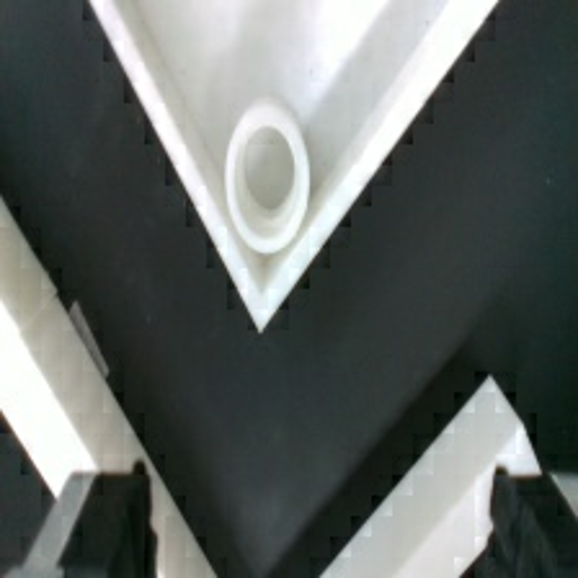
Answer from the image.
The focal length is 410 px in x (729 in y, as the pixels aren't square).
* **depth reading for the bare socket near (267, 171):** 17.8 cm
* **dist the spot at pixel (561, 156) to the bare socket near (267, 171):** 13.6 cm
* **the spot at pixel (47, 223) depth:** 18.4 cm
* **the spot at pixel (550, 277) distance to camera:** 19.8 cm
